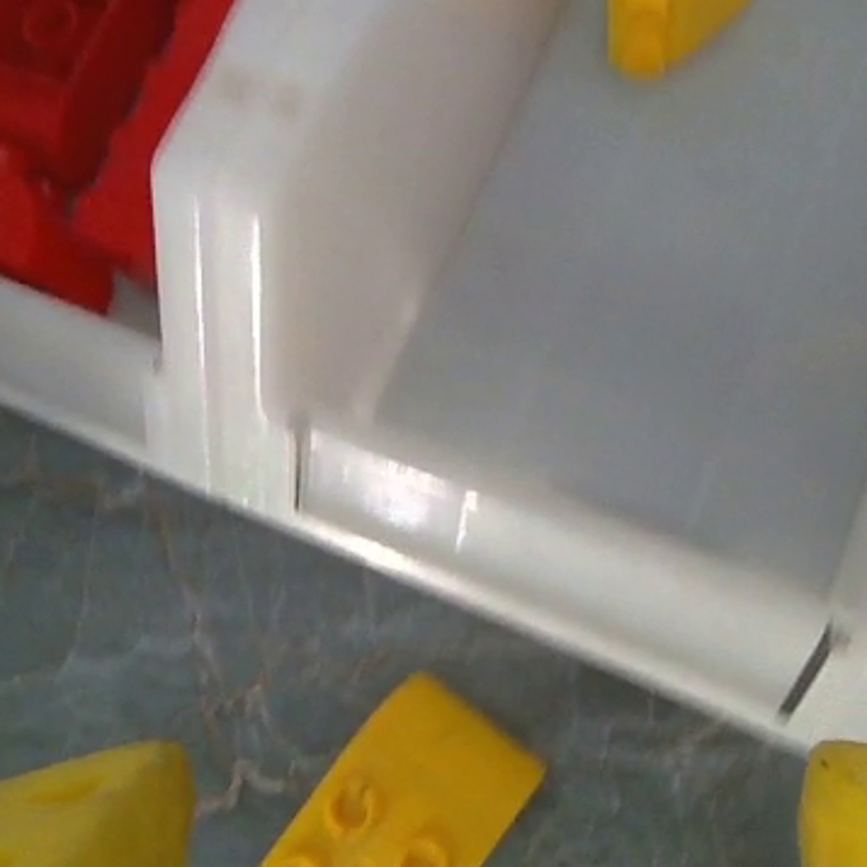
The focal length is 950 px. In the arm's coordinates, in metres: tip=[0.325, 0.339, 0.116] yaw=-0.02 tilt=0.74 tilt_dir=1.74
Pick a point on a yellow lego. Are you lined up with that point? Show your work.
Yellow lego: pixel (384, 841)
Where the gripper would land if it went straight down: (579, 744)
Offset right in the image: about -0.033 m
Offset up in the image: about -0.016 m
Image right, in the arm's axes = (cos(yaw), sin(yaw)) = (cos(-0.02), sin(-0.02)) = (1.000, -0.020)
Image up, in the arm's axes = (-sin(yaw), cos(yaw)) = (0.020, 1.000)
Move = offset right * image right + offset up * image up = -0.033 * (1.000, -0.020) + (-0.016) * (0.020, 1.000) = (-0.033, -0.015) m
Target = tip + move = (0.325, 0.339) + (-0.033, -0.015) = (0.292, 0.324) m
Length of the move = sqrt((-0.033)^2 + (-0.015)^2) = 0.036 m
Lined up (within 0.02 m)? 0.036 >= 0.02, so no
